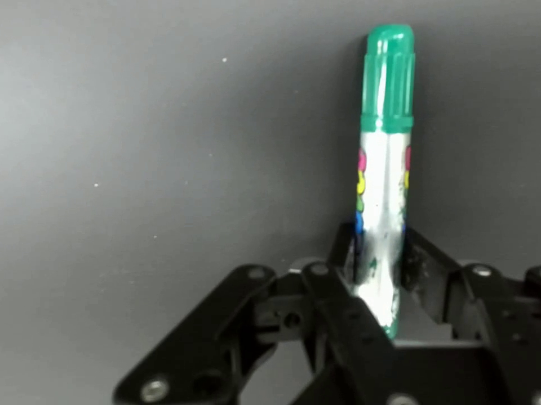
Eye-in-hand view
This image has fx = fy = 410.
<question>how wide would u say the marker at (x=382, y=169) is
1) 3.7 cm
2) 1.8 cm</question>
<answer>2) 1.8 cm</answer>
